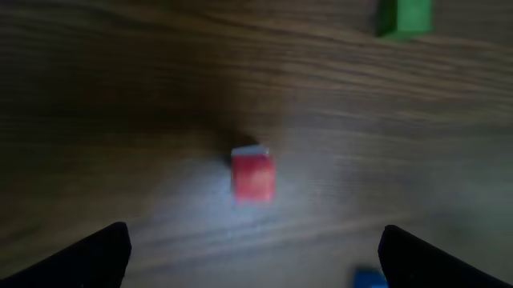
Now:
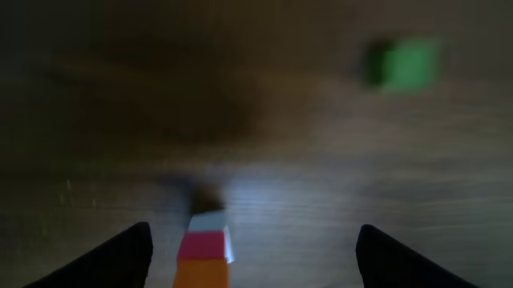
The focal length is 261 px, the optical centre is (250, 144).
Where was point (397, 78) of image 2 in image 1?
[402, 25]
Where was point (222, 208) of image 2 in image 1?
[257, 142]
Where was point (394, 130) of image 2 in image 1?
[397, 76]
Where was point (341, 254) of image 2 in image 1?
[355, 186]
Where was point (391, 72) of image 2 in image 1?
[396, 22]
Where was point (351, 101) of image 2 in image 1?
[362, 51]
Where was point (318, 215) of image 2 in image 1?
[336, 150]
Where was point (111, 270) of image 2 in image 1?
on the gripper
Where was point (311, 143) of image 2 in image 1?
[330, 86]
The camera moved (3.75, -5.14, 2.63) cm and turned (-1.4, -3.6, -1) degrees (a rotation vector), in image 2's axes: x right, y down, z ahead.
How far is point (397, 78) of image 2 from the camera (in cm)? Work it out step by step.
In image 1: (402, 25)
Lens distortion: small
Corrected for the turn = (402, 25) rotated by (1.4, 3.6, 1) degrees = (429, 15)
Disparity in y = 15 - 78 = -63 px
Pixels from centre = 15 - 144 = -129 px
Depth = (focal length · move down - pixels from centre · move ahead) / disparity = (261 · (-5.14) - (-129) · 2.63) / (-63) = (-1341.54 - (-339.27)) / (-63) = -1002.27 / (-63) = 15.9 cm
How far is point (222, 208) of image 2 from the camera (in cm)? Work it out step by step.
In image 1: (257, 142)
Lens distortion: small
Corrected for the turn = (257, 142) rotated by (1.4, 3.6, 1) degrees = (274, 136)
Disparity in y = 136 - 208 = -72 px
Pixels from centre = 136 - 144 = -8 px
Depth = (focal length · move down - pixels from centre · move ahead) / disparity = (261 · (-5.14) - (-8) · 2.63) / (-72) = (-1341.54 - (-21.04)) / (-72) = -1320.5 / (-72) = 18.3 cm
